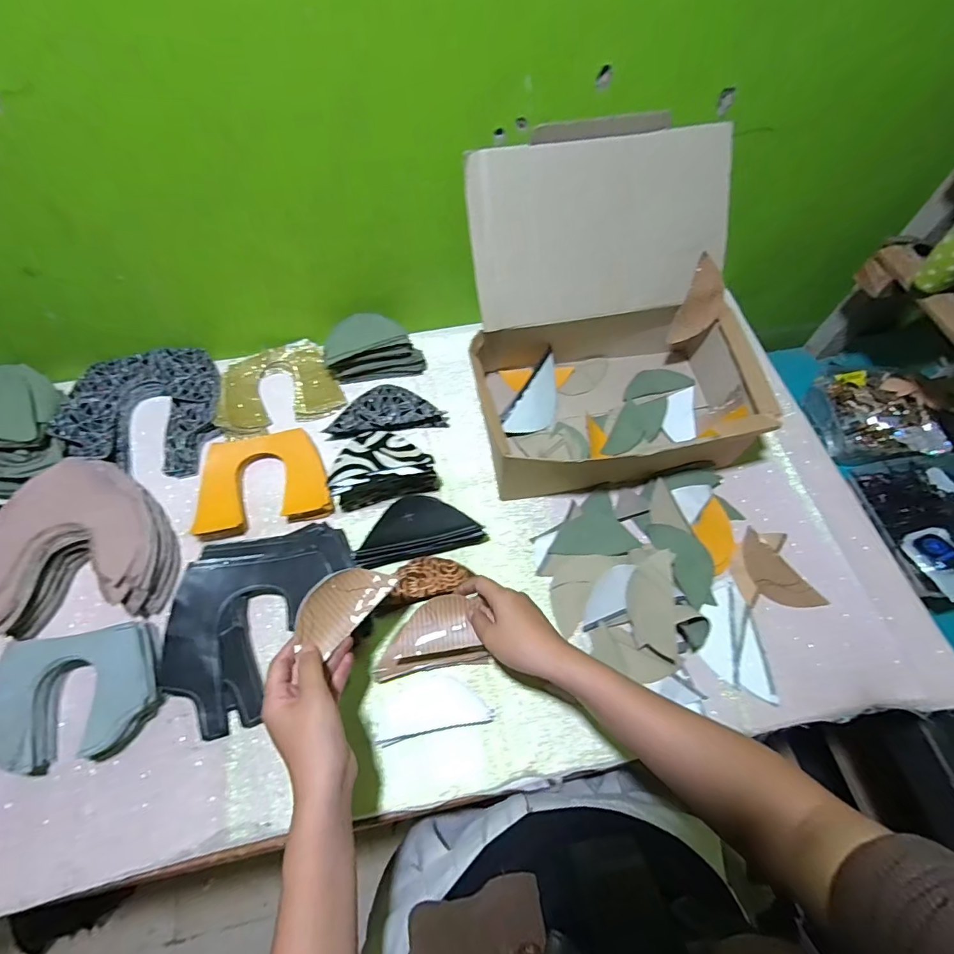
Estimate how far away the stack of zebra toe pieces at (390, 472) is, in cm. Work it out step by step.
Edges: (327, 483), (433, 457)
Actual size ≈ 13.2 cm
Size in the image = √((433 − 327)² + (483 − 457)²) = 109 px
Focal length ≈ 470 px
Depth = focal length × actual size / size in the image = 470 × 13.2 / 109 = 56.9 cm
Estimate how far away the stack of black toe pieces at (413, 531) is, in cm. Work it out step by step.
Edges: (354, 557), (484, 528)
Actual size ≈ 16.0 cm
Size in the image = √((484 − 354)² + (557 − 528)²) = 133 px
Depth = focal length × actual size / size in the image = 470 × 16.0 / 133 = 56.5 cm
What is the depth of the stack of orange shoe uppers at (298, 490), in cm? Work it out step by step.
Edges: (190, 530), (332, 501)
Actual size ≈ 18.1 cm
Size in the image = √((332 − 190)² + (530 − 501)²) = 145 px
Depth = focal length × actual size / size in the image = 470 × 18.1 / 145 = 58.7 cm
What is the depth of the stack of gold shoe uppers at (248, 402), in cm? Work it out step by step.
Edges: (215, 419), (340, 386)
Actual size ≈ 18.2 cm
Size in the image = √((340 − 215)² + (419 − 386)²) = 129 px
Depth = focal length × actual size / size in the image = 470 × 18.2 / 129 = 66.3 cm
